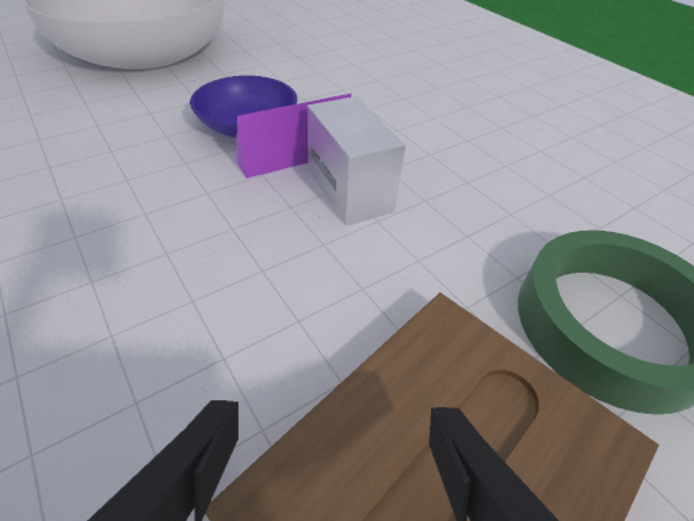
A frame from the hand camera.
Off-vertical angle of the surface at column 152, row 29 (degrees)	3
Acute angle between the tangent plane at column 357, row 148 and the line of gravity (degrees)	89
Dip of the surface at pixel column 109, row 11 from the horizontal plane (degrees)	44
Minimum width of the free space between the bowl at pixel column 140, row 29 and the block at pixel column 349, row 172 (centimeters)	18.3
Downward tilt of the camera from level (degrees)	47
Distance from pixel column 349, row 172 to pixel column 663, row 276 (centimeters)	18.3
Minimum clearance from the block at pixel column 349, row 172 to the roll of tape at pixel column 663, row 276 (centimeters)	9.1
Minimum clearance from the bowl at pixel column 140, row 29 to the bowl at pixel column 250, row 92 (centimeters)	6.4
